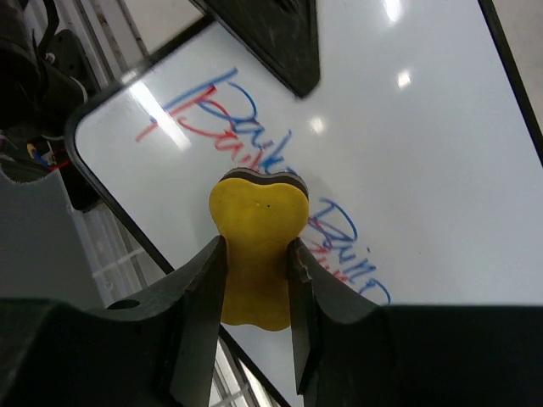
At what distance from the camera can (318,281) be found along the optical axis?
94 millimetres

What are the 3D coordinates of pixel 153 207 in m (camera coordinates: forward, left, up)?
(0.176, 0.063, 0.001)

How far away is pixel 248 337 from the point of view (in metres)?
0.20

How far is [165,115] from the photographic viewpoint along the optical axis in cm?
16.3

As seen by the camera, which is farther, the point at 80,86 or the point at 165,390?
the point at 80,86

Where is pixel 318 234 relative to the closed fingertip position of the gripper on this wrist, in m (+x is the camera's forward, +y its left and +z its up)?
(0.035, -0.032, 0.002)

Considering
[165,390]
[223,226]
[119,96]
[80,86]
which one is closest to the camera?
[165,390]

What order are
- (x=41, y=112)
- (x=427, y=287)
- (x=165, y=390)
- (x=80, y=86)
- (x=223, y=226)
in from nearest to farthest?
(x=165, y=390), (x=223, y=226), (x=427, y=287), (x=41, y=112), (x=80, y=86)

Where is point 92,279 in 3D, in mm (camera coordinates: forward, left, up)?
(318, 173, -68)

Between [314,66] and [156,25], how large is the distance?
26.7 centimetres

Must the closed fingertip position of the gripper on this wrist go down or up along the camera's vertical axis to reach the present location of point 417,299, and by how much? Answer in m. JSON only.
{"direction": "down", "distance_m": 0.038}

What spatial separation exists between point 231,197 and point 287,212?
0.02 m

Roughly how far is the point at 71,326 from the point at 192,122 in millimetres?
141

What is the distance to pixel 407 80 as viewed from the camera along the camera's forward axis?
162mm

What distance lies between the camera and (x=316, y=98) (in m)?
0.16

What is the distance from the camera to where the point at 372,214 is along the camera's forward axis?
182mm

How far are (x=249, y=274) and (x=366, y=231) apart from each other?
0.08 m

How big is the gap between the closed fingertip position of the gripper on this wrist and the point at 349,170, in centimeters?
6.5

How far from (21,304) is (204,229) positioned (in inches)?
5.76

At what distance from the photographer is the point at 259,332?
0.20 meters

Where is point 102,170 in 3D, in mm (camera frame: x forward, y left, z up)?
(169, 87, 20)

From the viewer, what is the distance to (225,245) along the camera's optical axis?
0.13 meters

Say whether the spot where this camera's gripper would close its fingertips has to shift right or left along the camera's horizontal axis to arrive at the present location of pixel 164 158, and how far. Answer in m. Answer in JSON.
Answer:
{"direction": "left", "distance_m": 0.049}

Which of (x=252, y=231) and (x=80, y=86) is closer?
(x=252, y=231)

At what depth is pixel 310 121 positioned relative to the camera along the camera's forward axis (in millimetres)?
167

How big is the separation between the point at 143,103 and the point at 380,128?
0.12 meters
